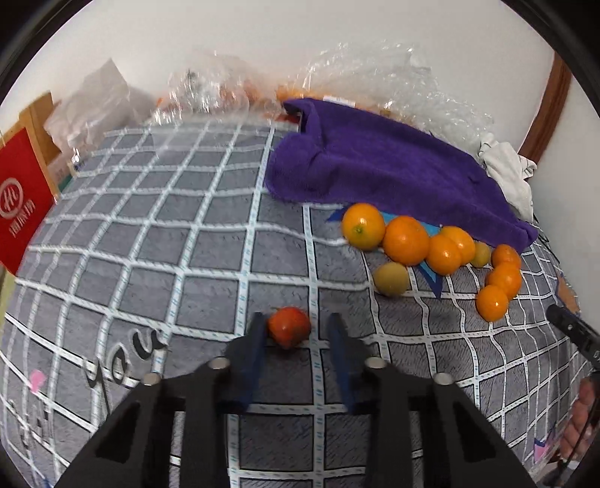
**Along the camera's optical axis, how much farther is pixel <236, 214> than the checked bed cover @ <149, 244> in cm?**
2.7 cm.

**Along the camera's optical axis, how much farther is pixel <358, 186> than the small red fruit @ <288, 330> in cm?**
7.8 cm.

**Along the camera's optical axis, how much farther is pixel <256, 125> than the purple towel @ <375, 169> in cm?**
8.5 cm.

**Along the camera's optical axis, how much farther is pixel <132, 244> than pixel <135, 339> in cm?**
3.6 cm.

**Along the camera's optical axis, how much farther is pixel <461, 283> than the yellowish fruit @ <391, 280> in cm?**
2.9 cm.

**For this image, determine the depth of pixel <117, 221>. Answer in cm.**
14.6 cm.

